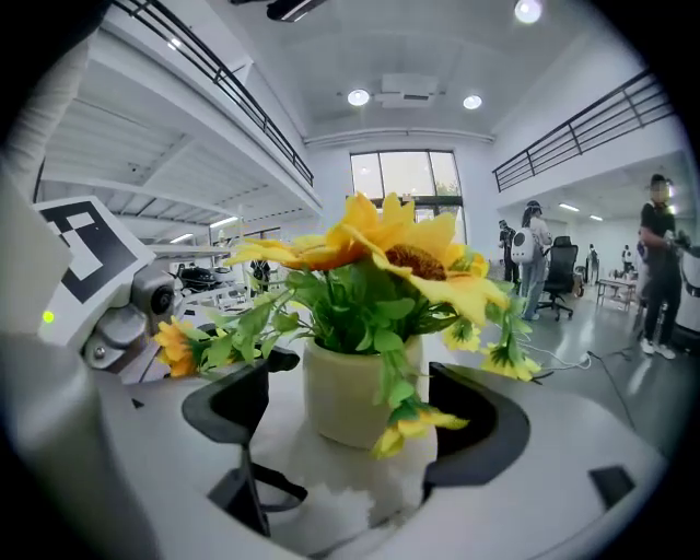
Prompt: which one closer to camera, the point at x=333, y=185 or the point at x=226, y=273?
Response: The point at x=226, y=273.

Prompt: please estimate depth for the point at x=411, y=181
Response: Approximately 4.04 m.

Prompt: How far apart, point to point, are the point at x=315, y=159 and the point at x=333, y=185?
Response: Approximately 1.05 m.

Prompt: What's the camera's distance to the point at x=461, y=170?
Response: Approximately 3.66 m.

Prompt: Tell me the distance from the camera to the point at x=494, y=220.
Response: Approximately 3.60 m.

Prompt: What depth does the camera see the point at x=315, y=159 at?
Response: Approximately 4.08 m.

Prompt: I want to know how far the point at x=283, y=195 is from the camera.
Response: Approximately 3.05 m.

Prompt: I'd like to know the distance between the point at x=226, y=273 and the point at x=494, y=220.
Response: Approximately 5.99 m.

